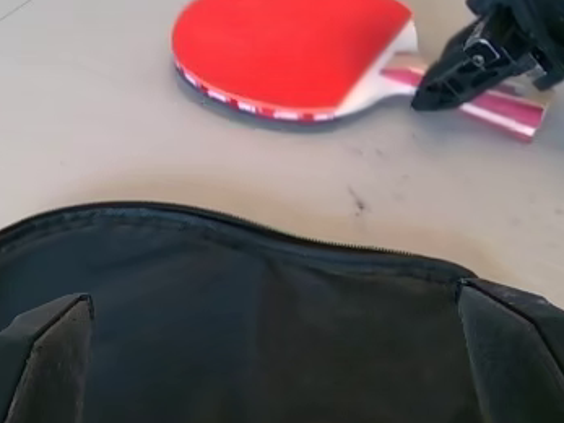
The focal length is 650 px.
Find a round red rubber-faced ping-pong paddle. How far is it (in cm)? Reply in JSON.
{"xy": [291, 47], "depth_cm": 43.7}
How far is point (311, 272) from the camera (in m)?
0.30
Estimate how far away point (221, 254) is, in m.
0.31
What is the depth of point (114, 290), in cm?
29.8
